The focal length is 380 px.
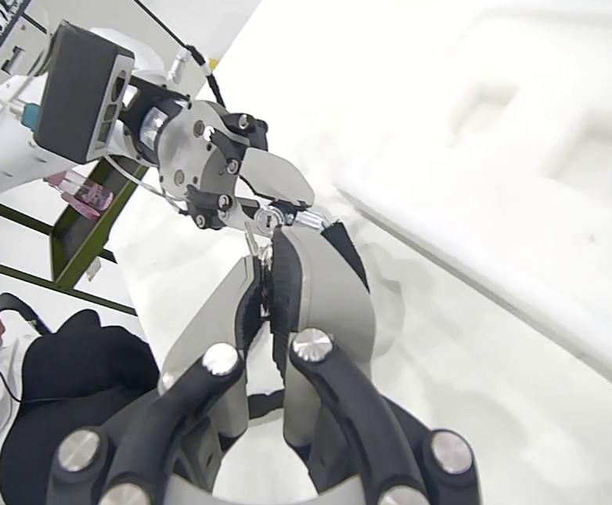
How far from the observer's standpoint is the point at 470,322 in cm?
26.9

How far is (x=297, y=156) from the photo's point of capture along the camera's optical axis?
441mm

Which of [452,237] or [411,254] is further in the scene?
[411,254]

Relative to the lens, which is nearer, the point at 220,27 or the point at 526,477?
the point at 526,477

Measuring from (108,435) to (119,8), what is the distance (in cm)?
212.4

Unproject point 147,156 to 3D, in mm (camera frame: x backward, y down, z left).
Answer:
(-306, -80, 137)

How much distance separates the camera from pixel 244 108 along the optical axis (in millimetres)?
545

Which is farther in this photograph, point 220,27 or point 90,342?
point 220,27

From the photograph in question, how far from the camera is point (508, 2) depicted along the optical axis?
1.008 ft

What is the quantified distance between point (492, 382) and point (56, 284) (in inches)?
44.66

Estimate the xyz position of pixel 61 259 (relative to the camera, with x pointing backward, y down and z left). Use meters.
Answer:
(-1.111, 0.023, 0.779)

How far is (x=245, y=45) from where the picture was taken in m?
0.612

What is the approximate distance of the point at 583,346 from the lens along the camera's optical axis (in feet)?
0.657

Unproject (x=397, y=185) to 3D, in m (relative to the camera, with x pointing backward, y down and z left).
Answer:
(-0.300, -0.052, -0.069)

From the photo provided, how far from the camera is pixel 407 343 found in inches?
11.45

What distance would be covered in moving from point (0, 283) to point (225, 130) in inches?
139.79

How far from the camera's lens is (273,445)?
0.327 metres

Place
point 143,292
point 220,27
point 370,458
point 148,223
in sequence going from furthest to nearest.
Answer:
point 220,27, point 148,223, point 143,292, point 370,458

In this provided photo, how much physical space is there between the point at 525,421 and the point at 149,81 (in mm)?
357

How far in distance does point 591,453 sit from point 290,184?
0.764 feet

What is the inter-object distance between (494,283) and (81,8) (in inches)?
79.42

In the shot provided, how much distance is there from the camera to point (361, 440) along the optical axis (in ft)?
0.223

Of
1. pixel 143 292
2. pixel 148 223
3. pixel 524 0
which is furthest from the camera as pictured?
pixel 148 223
